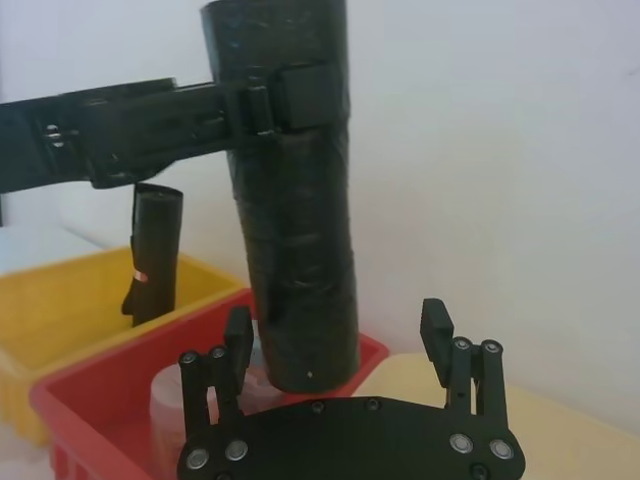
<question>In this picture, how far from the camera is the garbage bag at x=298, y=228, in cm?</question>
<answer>15.0 cm</answer>
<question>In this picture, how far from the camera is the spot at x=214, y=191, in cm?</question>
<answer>52.4 cm</answer>
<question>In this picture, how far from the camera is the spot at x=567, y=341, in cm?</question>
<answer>34.9 cm</answer>
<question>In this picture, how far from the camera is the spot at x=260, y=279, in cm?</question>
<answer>16.6 cm</answer>
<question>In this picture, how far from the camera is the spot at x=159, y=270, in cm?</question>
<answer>42.8 cm</answer>
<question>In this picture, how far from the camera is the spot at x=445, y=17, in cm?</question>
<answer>33.6 cm</answer>
